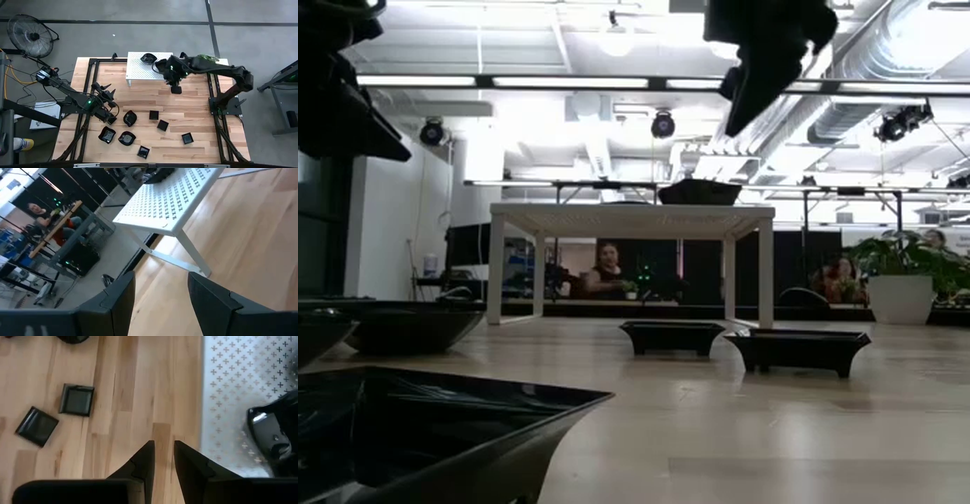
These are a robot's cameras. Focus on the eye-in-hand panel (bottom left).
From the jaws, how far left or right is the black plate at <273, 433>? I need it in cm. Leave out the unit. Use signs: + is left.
-12
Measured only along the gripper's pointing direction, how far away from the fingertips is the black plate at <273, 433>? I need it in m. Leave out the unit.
0.05
